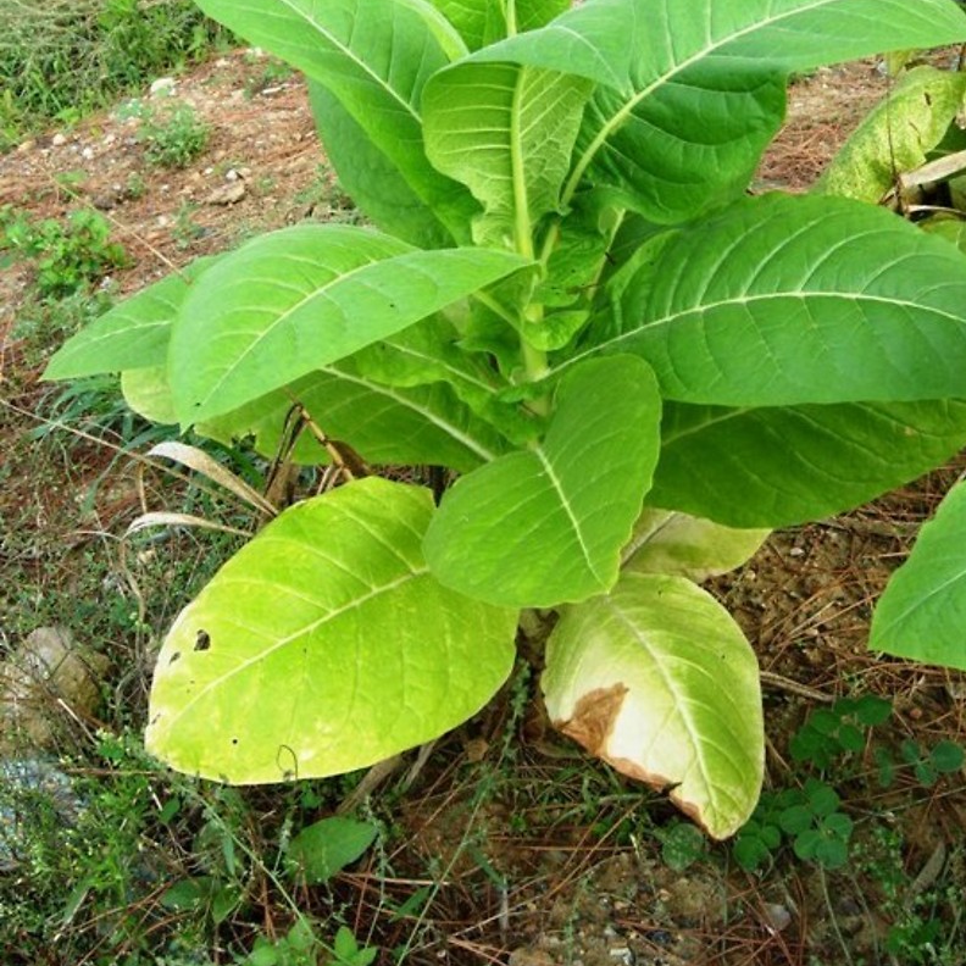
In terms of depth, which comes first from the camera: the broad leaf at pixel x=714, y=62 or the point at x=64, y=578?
broad leaf at pixel x=714, y=62

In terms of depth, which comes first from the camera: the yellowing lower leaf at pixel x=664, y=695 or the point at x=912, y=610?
point at x=912, y=610

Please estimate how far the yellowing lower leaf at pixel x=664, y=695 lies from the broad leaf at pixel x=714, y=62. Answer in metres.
0.51

